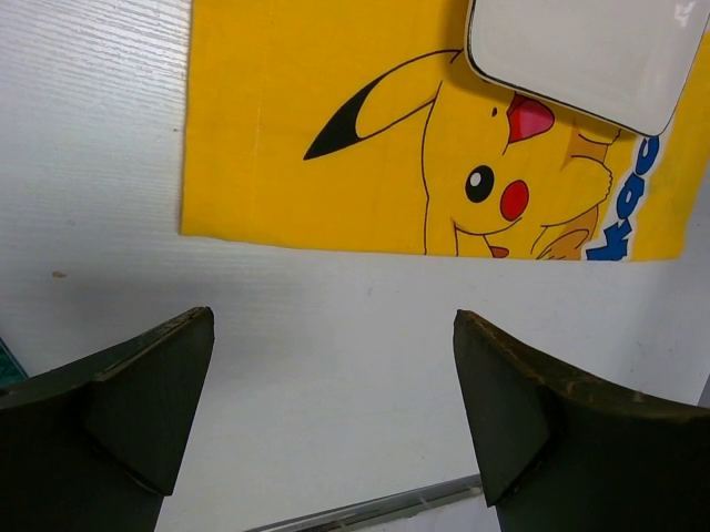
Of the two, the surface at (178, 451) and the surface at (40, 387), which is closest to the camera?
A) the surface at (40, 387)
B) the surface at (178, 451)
A)
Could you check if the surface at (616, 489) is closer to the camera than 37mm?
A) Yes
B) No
B)
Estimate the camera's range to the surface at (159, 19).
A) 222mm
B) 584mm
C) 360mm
A)
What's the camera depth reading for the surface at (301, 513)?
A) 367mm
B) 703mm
A)
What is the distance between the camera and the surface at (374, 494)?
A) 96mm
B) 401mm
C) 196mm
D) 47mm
B)
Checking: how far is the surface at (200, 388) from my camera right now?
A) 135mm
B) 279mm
A)
